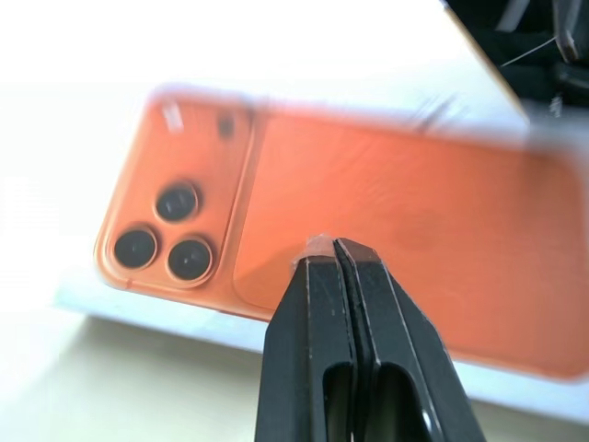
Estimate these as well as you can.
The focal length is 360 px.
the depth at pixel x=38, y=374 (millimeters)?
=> about 133mm
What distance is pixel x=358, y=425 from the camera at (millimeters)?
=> about 63mm
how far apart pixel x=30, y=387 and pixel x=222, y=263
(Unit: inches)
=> about 3.5in
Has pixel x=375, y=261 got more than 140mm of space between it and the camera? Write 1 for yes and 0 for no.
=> 0
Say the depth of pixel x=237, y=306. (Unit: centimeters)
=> about 11.0cm
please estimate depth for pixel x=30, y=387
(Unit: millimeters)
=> about 131mm
